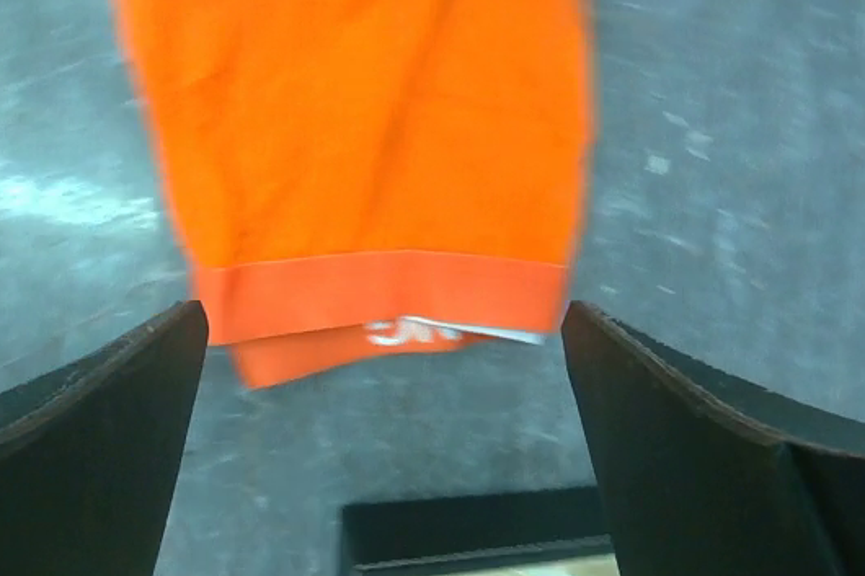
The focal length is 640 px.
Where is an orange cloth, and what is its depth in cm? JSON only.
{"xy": [356, 48], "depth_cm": 24.2}
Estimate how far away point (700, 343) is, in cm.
32.7
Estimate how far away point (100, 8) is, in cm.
23.7
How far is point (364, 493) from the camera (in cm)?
29.6
